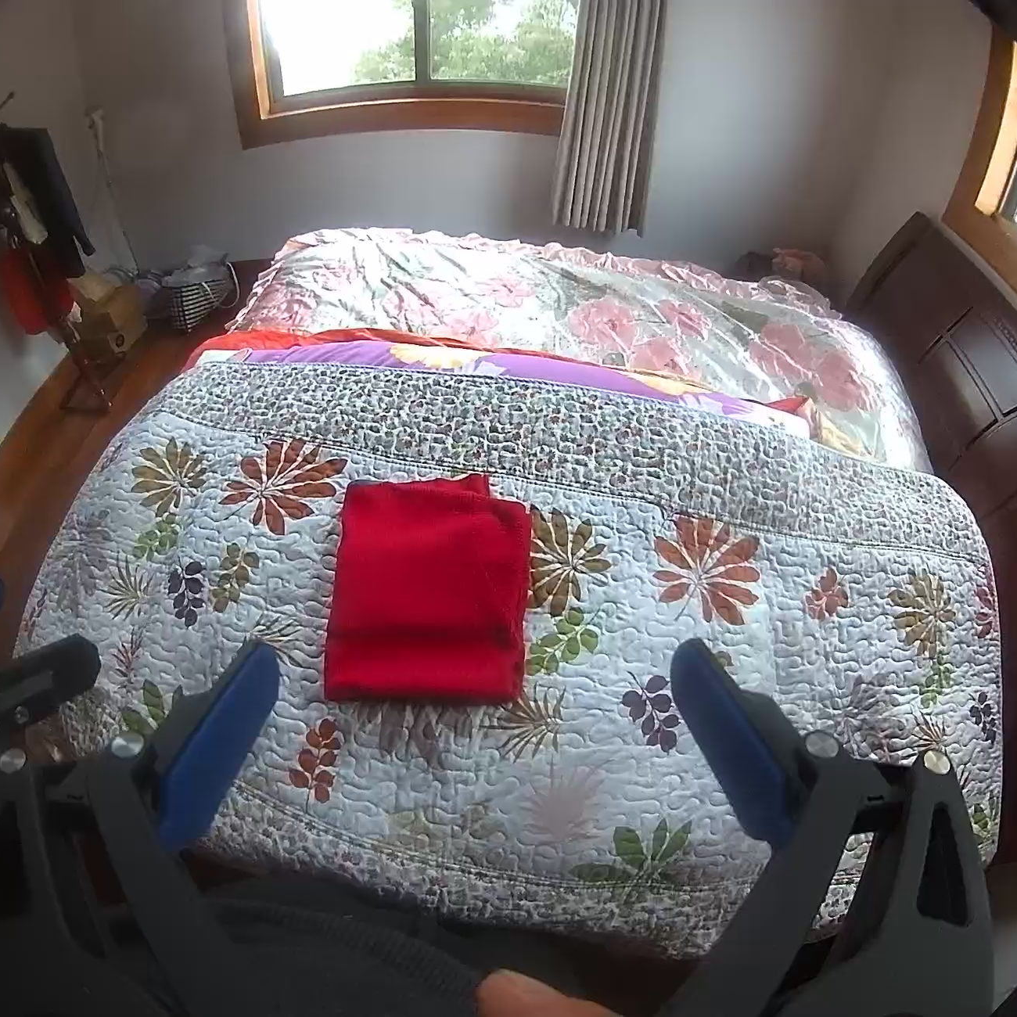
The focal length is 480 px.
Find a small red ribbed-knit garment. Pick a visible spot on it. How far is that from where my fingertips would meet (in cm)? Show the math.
Where the fingertips would meet: at (479, 646), depth ~ 12.9 cm
Small red ribbed-knit garment: at (431, 577), depth ~ 54.8 cm
Forward = object depth - fingertip depth = 54.8 - 12.9 = 41.9 cm
Right of the fingertips ~ -5.1 cm
Down from the fingertips ~ 3.7 cm
Total distance = sqrt(forward**2 + right**2 + down**2) = sqrt(41.9**2 + (-5.1)**2 + 3.7**2) = 42.4 cm
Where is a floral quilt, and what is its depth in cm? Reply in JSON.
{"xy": [770, 340], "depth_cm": 109.8}
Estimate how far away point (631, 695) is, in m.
0.492
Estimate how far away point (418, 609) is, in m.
0.528
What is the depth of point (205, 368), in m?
0.790
